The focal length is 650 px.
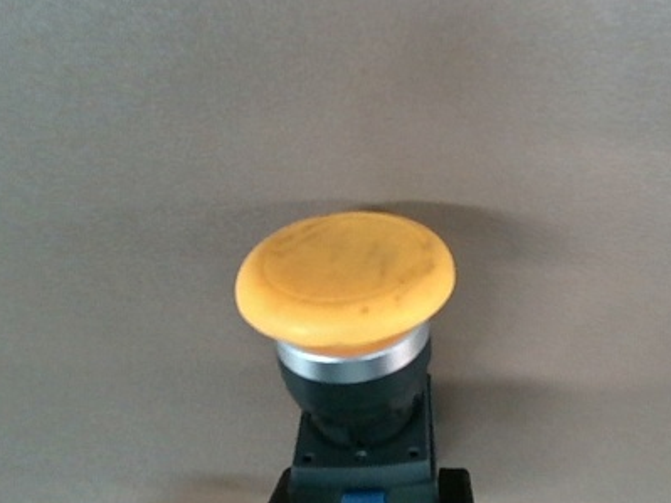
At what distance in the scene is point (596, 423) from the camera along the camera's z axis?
15.4cm

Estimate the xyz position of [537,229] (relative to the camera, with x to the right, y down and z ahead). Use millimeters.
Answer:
(44, -5, 137)

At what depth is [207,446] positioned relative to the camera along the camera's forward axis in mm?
174

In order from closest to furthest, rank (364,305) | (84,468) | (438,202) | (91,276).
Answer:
1. (364,305)
2. (438,202)
3. (91,276)
4. (84,468)

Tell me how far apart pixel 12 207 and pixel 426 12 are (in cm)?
10.1

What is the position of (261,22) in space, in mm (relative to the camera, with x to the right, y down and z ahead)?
(-14, -44, 130)

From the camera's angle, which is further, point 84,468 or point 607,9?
point 84,468

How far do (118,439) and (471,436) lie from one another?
9.2cm

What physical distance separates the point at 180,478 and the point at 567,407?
0.104 m

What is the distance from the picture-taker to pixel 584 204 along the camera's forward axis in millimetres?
133

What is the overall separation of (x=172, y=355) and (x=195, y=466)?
0.113 feet

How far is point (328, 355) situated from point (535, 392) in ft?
0.215

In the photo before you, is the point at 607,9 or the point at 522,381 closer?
the point at 607,9

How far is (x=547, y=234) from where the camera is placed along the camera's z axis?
13.7 centimetres

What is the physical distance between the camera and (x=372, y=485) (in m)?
0.123

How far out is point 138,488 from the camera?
0.184 m

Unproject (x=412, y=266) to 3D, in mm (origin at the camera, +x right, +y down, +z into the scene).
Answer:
(14, 3, 116)

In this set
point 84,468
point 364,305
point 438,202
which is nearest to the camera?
point 364,305

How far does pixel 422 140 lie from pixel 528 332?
0.051 metres

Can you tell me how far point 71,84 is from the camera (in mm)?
141

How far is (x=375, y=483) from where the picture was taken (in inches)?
4.83

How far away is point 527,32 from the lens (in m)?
0.122
